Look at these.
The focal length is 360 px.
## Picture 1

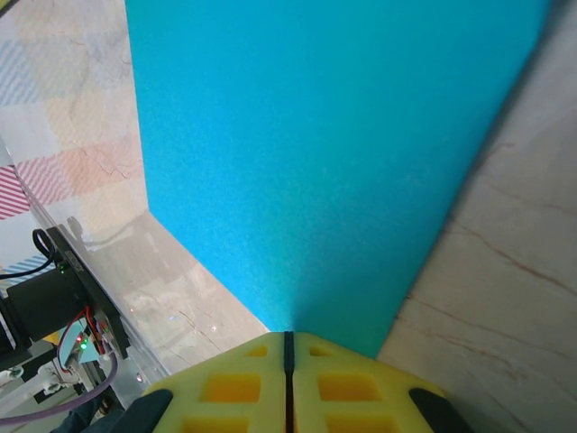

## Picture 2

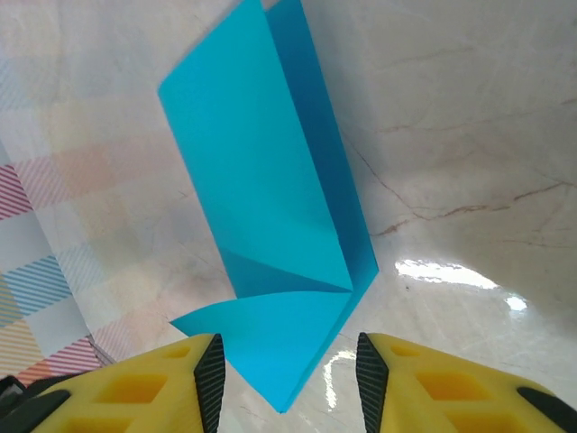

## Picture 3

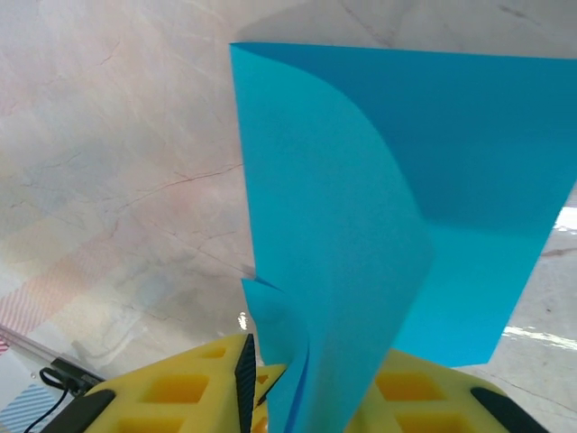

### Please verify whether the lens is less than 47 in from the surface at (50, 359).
yes

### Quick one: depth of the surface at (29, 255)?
11.7 in

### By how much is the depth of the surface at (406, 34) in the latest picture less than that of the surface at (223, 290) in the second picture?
5.0 in

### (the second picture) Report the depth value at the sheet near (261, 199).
5.6 in

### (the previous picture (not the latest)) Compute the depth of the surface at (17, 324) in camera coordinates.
24.1 in

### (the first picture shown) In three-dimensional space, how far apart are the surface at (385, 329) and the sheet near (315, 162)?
1.3 in

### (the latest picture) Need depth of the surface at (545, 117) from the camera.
3.0 in

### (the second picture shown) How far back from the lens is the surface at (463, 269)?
4.0 in

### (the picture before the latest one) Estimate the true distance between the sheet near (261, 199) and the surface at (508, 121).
3.5 in

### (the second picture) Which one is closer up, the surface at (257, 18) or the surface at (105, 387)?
the surface at (105, 387)

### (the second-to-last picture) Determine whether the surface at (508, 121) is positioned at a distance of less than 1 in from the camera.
no

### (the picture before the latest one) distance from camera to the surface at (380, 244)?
4.7 in

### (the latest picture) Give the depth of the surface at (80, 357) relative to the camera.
16.0 in

